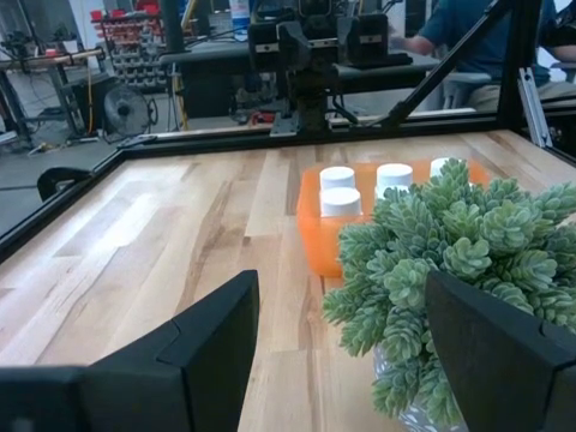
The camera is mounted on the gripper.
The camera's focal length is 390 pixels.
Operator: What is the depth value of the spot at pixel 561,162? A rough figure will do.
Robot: About 0.5 m.
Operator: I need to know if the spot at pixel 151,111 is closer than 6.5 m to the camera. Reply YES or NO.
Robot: YES.
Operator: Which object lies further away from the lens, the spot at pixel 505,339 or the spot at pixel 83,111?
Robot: The spot at pixel 83,111.
